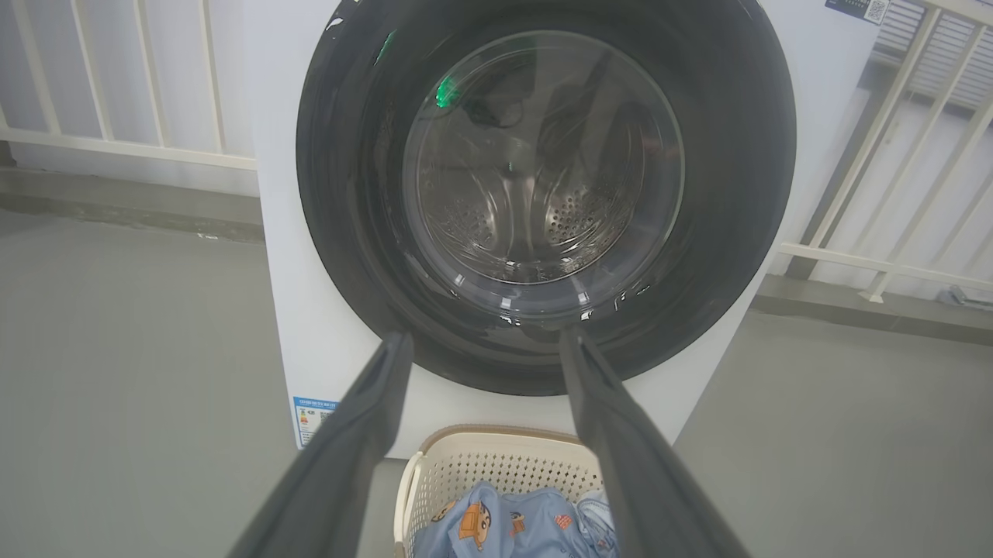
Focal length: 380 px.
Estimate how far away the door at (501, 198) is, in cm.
38.5
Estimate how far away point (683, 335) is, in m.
0.454
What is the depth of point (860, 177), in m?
1.360
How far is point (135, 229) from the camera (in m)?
1.238
